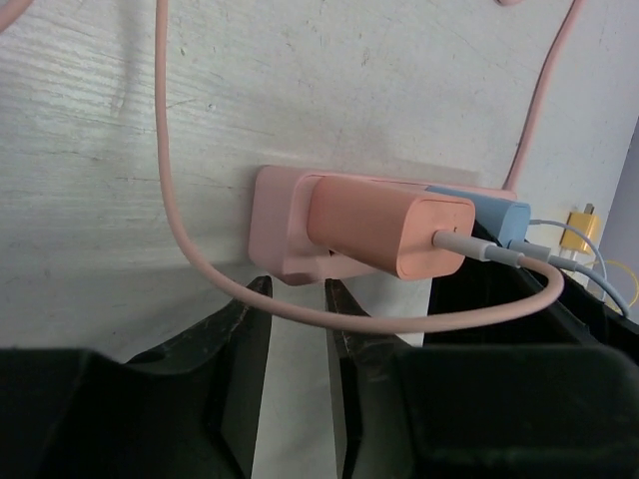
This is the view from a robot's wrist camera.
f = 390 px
quick one: does the pink power strip at <281, 246> move right or left to get to the yellow connector at <584, 222>?
right
Relative to where the yellow connector at <584, 222> is, is the pink power strip at <281, 246> farther from the lens or closer to it?
closer
